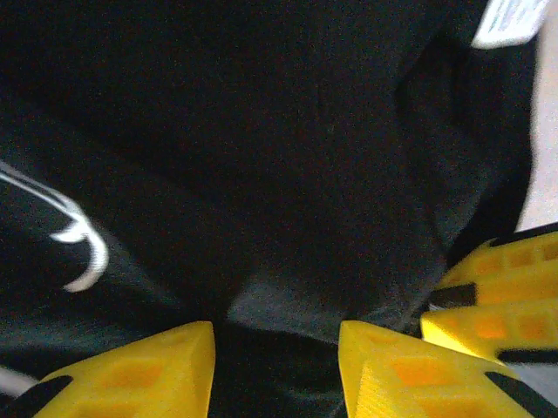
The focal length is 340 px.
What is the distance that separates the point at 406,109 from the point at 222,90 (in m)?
0.071

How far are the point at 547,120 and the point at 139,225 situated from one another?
0.227 m

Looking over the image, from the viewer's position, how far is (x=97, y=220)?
0.077 metres

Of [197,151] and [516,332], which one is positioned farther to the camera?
[516,332]

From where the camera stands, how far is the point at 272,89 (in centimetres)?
8.8

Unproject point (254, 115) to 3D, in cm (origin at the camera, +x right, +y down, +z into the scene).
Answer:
(-0.5, -2.4, 8.7)

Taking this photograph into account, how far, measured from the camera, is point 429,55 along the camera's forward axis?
12.3 centimetres

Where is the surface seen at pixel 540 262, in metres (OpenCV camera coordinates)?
(0.099, 0.020, 0.126)

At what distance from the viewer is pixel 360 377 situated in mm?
73

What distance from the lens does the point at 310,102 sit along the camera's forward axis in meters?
0.093

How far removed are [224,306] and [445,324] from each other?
8.6 centimetres

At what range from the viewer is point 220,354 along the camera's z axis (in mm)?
101

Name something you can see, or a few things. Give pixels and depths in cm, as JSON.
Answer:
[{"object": "t-shirt", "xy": [288, 157], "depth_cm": 9.4}]

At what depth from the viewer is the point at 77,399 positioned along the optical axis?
0.189 ft

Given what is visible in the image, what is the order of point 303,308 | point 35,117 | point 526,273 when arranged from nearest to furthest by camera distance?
point 35,117
point 303,308
point 526,273

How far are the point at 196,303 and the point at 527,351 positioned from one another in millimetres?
101

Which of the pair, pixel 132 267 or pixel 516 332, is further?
pixel 516 332

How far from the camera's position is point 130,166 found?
78 mm
